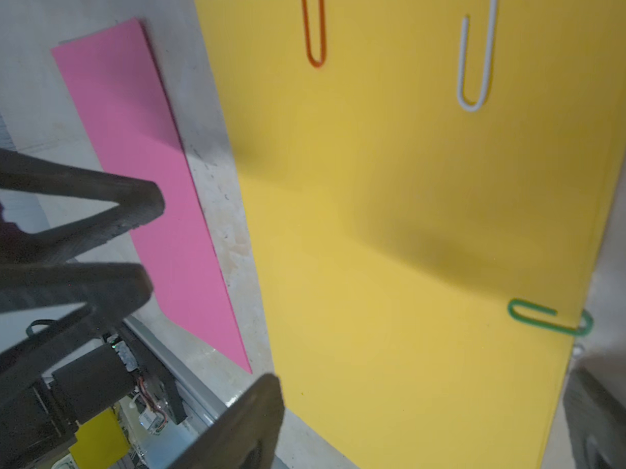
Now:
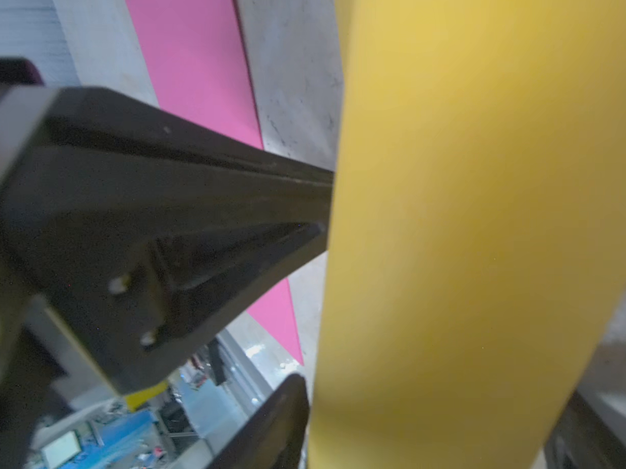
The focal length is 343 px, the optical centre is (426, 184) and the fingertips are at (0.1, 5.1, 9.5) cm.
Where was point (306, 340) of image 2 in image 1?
[251, 346]
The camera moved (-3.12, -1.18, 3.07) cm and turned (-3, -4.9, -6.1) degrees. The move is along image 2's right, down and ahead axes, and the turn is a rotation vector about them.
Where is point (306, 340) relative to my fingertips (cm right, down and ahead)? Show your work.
In image 1: (251, 346)
Lens distortion: small
With the camera's turn undone = (251, 346) rotated by (3, 4.9, 6.1) degrees = (276, 302)
Shift in y = 302 - 340 = -38 px
Pixels from centre = 302 - 184 = 118 px
Depth = (focal length * move down - pixels from centre * move ahead) / shift = (343 * (-1.18) - 118 * 3.07) / (-38) = (-404.74 - 362.26) / (-38) = -767 / (-38) = 20.2 cm
Right of the camera ~ -7.0 cm
Down from the camera ~ 8.5 cm
From the fingertips = (right, down, depth) - fingertips = (-7.0, 8.5, 20.2) - (0.1, 5.1, 9.5) = (-7.1, 3.4, 10.7) cm
Between the fingers? no
